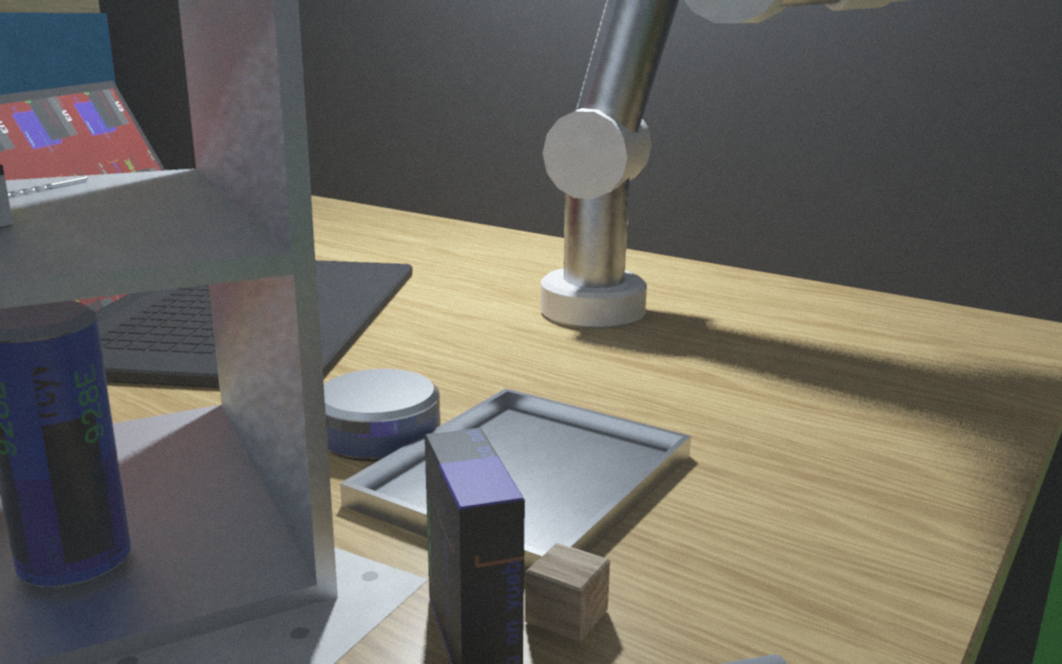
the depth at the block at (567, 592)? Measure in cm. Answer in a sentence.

By my estimate, the block at (567, 592) is 42.6cm from the camera.

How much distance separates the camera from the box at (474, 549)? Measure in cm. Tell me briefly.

The box at (474, 549) is at a depth of 37.7cm.

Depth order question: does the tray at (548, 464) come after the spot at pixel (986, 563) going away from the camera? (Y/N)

Y

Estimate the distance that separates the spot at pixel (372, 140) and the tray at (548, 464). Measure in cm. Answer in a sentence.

Between the spot at pixel (372, 140) and the tray at (548, 464), the distance is 88.3cm.

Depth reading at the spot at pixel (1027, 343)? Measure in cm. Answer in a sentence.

The distance from the camera to the spot at pixel (1027, 343) is 83.9cm.

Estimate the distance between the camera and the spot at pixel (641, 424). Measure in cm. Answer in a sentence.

From where the picture was taken, the spot at pixel (641, 424) is about 62.7cm away.

